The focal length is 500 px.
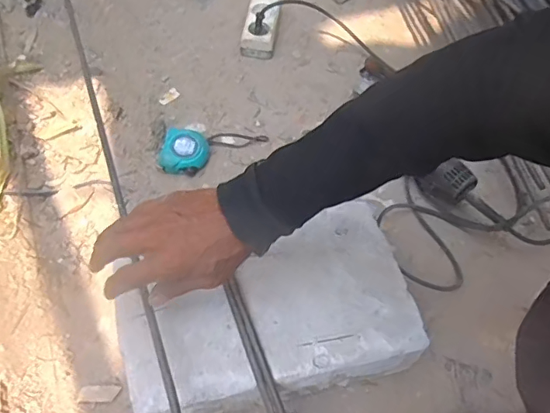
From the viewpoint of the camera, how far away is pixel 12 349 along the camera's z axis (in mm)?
596

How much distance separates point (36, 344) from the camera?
608 mm

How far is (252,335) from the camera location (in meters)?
0.529

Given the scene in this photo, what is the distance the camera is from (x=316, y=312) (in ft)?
1.806

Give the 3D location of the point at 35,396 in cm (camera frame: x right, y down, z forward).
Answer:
(-27.5, 21.8, 57.3)

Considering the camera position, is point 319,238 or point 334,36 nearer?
point 319,238

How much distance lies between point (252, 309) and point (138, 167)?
0.343 metres

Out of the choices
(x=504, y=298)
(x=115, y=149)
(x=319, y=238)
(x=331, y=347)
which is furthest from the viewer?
(x=115, y=149)

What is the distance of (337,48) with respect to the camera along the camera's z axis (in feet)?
3.056

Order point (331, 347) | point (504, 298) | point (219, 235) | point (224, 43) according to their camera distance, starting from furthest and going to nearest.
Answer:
point (224, 43), point (504, 298), point (331, 347), point (219, 235)

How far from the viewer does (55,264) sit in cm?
66.8

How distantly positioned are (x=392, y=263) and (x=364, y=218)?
6.6cm

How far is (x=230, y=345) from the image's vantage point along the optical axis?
52.5 centimetres

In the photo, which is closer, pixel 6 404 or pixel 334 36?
pixel 6 404

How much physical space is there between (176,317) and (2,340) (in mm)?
236

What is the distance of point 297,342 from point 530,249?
39.5 centimetres

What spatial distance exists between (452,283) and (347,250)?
7.23 inches

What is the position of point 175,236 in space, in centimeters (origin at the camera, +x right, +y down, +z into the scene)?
(-8.3, 2.5, 41.9)

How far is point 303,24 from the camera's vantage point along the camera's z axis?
95.8 centimetres

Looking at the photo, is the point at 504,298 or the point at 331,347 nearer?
the point at 331,347

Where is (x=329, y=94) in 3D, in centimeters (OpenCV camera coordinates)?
(9.5, -19.6, 87.0)

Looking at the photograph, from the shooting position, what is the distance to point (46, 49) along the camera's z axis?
910mm

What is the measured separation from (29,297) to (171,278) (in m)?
0.315
